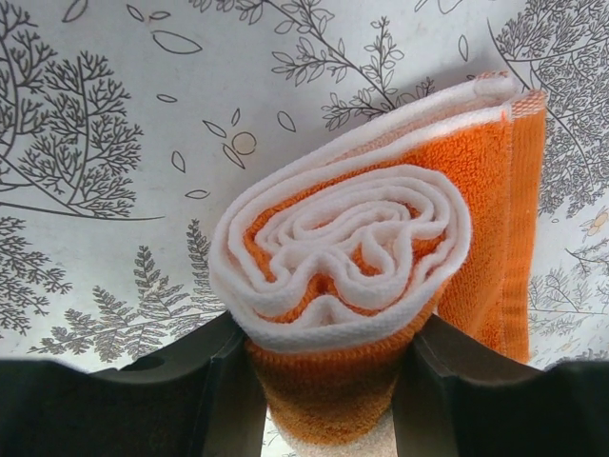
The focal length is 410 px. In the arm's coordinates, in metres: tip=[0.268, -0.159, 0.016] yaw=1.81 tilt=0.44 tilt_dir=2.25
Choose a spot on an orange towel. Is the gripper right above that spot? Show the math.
Orange towel: at (345, 238)
Spot straight below the gripper: (314, 257)
Offset right in the image ≈ -0.002 m
Offset up in the image ≈ 0.035 m
Image right, in the arm's axes = (cos(yaw), sin(yaw)) = (cos(1.81), sin(1.81)) = (-0.237, 0.972)
Image up, in the arm's axes = (-sin(yaw), cos(yaw)) = (-0.972, -0.237)
Move = offset right × image right + offset up × image up = -0.002 × (-0.237, 0.972) + 0.035 × (-0.972, -0.237) = (-0.034, -0.010) m
New position = tip + move = (0.268, -0.159) + (-0.034, -0.010) = (0.234, -0.169) m
Distance to move = √((-0.034)² + (-0.010)²) = 0.035 m
Lined up (within 0.02 m)? 0.035 ≥ 0.02, so no
